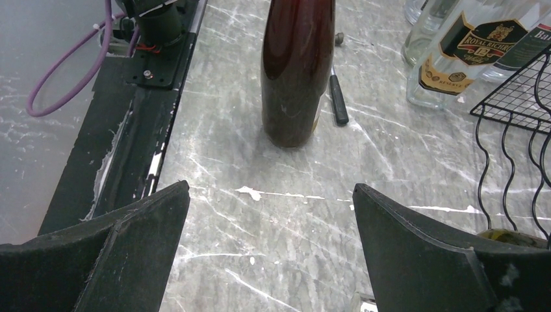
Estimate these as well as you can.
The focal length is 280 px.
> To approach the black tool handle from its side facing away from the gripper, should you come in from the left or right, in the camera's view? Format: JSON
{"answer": "right"}
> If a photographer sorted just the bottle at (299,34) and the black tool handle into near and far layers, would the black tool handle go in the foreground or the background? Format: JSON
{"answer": "the background"}
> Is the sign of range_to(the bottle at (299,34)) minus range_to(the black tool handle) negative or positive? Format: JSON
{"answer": "negative"}
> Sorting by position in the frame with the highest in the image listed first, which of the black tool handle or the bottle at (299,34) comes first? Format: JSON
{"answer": "the bottle"}
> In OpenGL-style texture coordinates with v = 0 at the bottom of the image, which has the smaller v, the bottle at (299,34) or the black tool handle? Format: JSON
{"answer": "the black tool handle"}
